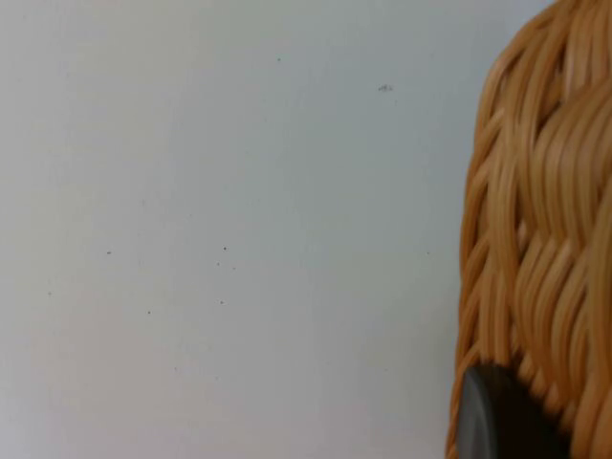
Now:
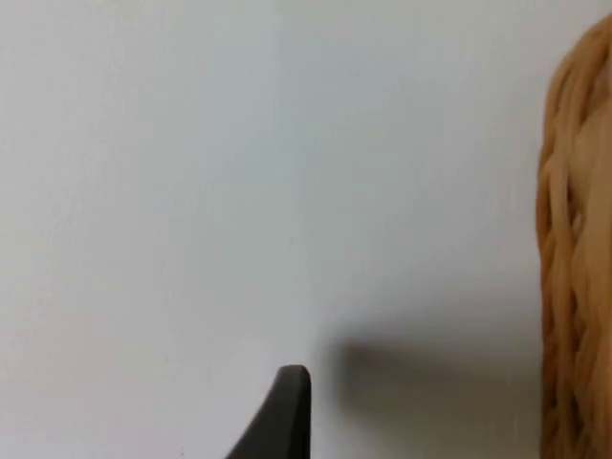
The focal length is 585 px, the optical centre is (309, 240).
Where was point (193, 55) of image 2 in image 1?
out of view
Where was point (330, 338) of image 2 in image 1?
out of view
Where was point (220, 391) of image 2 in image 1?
out of view
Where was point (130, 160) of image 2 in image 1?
out of view
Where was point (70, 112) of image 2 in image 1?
out of view
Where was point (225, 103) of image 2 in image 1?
out of view
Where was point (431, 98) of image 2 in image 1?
out of view
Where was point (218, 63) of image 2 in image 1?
out of view
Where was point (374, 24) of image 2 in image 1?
out of view
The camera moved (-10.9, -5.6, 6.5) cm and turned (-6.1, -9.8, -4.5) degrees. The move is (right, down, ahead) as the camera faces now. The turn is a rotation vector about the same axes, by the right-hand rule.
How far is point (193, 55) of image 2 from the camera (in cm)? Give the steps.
Match in image 1: out of view, so can't triangulate
Depth by eye ≈ 12.1 cm
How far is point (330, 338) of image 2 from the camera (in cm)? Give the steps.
Match in image 1: out of view, so can't triangulate
Depth by eye ≈ 14.4 cm
